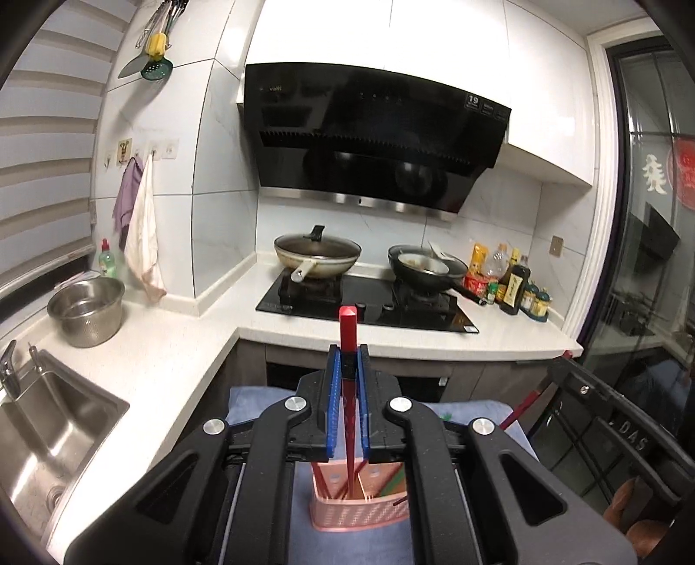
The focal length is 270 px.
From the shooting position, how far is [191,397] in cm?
43.8

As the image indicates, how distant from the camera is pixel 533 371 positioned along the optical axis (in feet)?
2.672

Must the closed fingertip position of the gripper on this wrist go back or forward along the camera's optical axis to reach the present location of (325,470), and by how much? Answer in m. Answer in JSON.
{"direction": "forward", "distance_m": 0.157}

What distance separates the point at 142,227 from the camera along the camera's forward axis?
0.569m

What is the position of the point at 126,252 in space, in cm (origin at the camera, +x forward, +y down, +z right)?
(58.1, -8.8, -65.1)

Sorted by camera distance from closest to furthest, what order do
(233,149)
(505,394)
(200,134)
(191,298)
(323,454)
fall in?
(323,454) < (200,134) < (191,298) < (233,149) < (505,394)

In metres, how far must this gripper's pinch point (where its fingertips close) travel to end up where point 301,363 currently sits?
0.688

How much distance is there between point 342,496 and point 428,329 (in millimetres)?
636

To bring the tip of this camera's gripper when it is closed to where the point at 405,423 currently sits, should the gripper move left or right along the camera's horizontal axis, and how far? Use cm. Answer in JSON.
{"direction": "right", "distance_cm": 1.8}

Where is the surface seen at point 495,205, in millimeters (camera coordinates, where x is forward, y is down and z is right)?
(1174, -391, 751)

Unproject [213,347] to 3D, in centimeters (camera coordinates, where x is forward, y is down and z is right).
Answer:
(59.8, 16.4, -33.9)

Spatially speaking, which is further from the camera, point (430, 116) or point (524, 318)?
point (524, 318)

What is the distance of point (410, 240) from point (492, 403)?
838 mm

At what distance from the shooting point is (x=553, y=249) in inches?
41.48

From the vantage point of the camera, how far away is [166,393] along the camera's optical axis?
41.5cm

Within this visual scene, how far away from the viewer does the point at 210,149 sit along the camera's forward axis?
631 mm

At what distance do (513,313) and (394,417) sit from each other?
1.214 meters

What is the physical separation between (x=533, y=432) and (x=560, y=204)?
3.864 feet

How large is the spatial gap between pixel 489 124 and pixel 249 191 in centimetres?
97.1

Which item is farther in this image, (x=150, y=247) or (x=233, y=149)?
(x=233, y=149)

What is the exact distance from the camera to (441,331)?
0.846 metres

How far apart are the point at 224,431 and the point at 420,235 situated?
1255 millimetres

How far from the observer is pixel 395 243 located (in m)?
1.244

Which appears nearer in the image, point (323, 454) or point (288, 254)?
point (323, 454)

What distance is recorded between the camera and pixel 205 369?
0.520 m

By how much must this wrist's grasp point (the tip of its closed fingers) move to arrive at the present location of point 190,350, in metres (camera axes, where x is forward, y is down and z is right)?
(0.433, 0.133, -0.392)

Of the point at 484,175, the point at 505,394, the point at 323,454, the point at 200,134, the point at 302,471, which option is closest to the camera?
the point at 323,454
